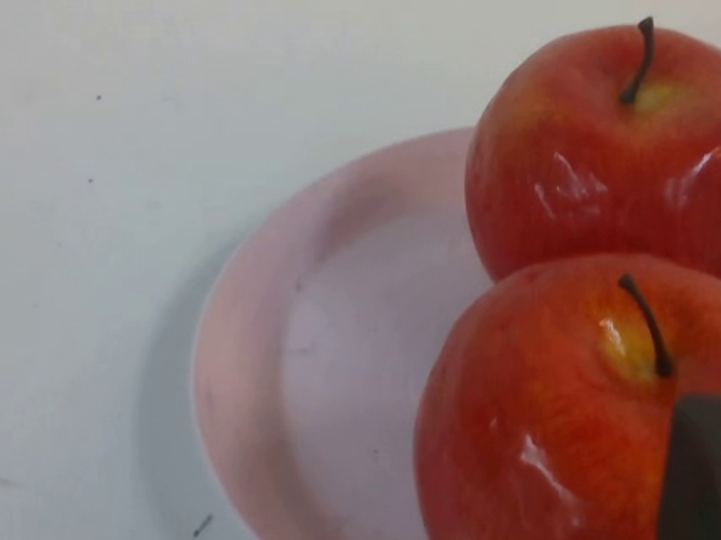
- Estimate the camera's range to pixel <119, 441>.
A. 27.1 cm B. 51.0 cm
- A
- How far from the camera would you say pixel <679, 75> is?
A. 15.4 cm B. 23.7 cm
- B
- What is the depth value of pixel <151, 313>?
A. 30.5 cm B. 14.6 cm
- A
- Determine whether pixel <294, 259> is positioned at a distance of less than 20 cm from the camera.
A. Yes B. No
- B
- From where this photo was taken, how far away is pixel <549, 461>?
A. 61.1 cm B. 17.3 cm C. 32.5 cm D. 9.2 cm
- B
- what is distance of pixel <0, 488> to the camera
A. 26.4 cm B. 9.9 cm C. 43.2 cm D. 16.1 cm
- A
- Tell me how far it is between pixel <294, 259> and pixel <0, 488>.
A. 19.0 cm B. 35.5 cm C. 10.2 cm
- C
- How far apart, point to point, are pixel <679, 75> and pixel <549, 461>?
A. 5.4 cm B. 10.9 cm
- B
